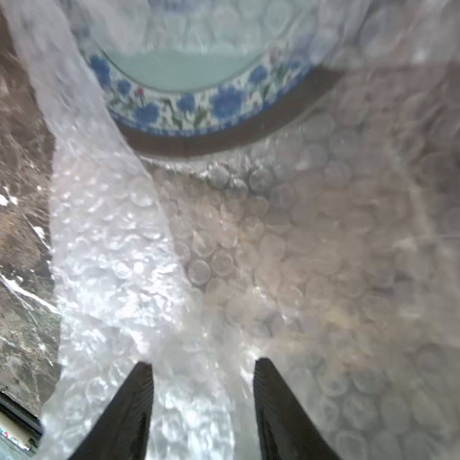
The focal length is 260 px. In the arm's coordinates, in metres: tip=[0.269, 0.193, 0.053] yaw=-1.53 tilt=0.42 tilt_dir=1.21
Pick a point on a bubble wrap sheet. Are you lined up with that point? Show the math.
Bubble wrap sheet: pixel (362, 248)
Spot straight below the gripper: (235, 308)
Offset right in the picture ~ 0.051 m
Offset up in the picture ~ 0.039 m
Picture right, in the arm's axes = (cos(yaw), sin(yaw)) = (cos(-1.53), sin(-1.53)) = (0.041, -0.999)
Picture up, in the arm's axes = (-sin(yaw), cos(yaw)) = (0.999, 0.041)
Move = offset right * picture right + offset up * picture up = 0.051 * (0.041, -0.999) + 0.039 * (0.999, 0.041) = (0.041, -0.049) m
New position = tip + move = (0.269, 0.193) + (0.041, -0.049) = (0.310, 0.144) m
Distance to move = sqrt(0.041**2 + (-0.049)**2) = 0.064 m
Lined up (within 0.02 m)? 0.064 >= 0.02, so no
